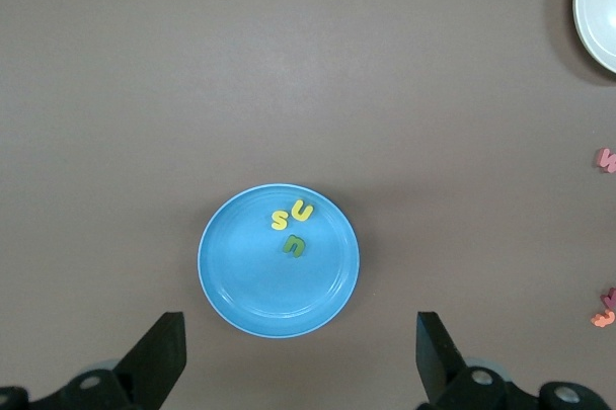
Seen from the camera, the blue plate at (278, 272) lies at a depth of 0.503 meters.
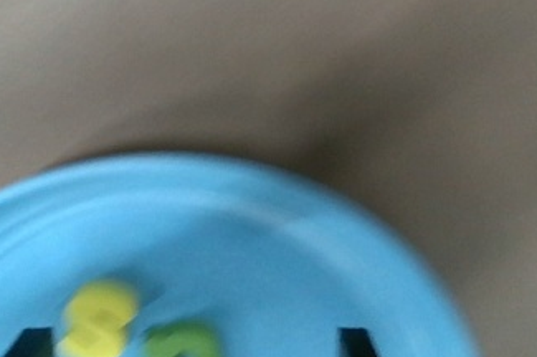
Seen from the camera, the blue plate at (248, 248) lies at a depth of 0.193 meters.
